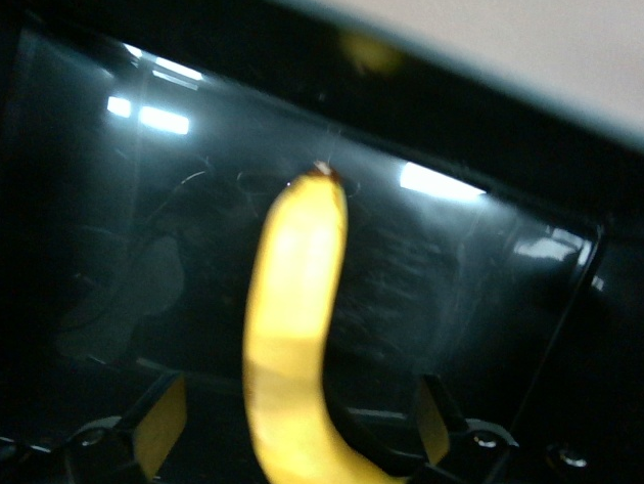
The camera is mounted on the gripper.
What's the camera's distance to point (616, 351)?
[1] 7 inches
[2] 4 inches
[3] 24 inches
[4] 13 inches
1
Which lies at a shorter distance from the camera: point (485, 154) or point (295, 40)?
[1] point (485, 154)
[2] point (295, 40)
2
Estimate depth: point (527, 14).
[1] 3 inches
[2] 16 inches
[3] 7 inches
3
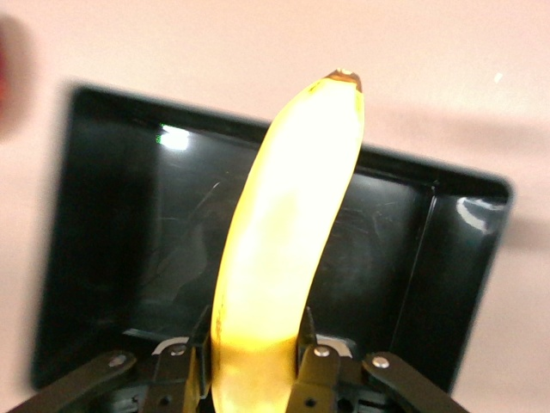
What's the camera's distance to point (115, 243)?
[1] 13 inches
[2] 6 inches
1
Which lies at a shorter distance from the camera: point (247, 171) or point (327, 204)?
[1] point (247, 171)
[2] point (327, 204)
2
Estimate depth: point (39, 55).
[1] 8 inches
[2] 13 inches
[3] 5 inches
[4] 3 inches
2
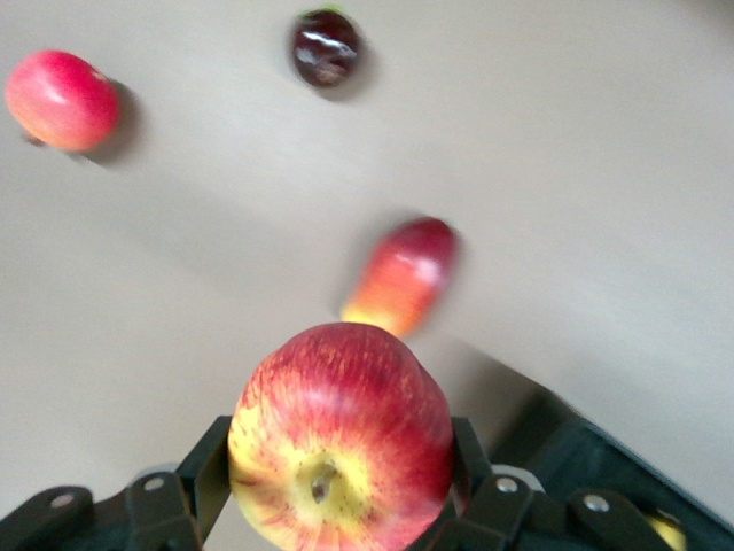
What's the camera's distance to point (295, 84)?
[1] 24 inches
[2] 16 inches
2
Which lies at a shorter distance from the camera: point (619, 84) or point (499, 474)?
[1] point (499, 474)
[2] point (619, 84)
1
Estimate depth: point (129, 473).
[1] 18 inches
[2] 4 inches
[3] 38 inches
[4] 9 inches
1
